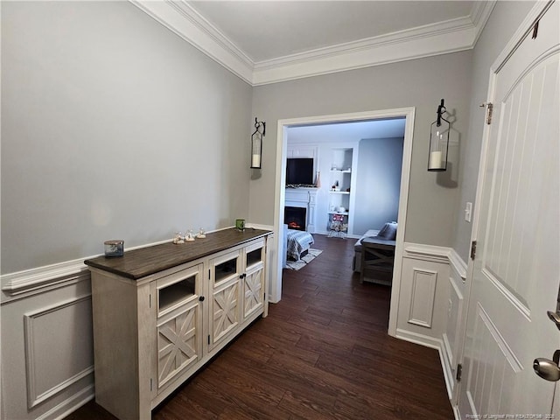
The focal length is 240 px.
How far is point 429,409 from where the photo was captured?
157cm

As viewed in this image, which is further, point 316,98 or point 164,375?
point 316,98

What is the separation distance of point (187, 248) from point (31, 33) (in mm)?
1392

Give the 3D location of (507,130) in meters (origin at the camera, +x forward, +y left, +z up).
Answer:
(1.14, -1.07, 0.37)

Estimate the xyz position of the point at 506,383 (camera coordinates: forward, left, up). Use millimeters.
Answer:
(940, -874, -671)

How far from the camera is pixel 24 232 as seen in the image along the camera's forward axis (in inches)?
48.1

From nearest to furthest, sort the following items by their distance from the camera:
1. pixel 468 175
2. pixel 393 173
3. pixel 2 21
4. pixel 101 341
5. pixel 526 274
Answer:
pixel 526 274
pixel 2 21
pixel 101 341
pixel 468 175
pixel 393 173

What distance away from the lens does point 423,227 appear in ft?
7.16

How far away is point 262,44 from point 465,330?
280cm

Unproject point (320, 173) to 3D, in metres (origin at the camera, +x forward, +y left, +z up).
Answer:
(6.98, -1.17, 1.04)

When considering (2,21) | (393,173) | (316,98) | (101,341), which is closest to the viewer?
(2,21)

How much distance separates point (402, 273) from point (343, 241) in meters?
4.07

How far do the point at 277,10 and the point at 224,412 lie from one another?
283 cm

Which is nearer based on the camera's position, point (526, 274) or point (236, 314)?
point (526, 274)

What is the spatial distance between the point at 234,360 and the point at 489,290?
1778 millimetres

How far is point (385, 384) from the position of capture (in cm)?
176

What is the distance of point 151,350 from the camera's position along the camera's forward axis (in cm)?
137

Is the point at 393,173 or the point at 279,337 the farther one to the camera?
the point at 393,173

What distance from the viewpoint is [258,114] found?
2.82 meters

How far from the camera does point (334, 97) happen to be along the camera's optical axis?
2441 mm

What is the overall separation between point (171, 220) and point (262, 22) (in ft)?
5.94

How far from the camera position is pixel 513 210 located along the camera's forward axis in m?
1.00

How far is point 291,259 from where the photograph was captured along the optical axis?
4.49m
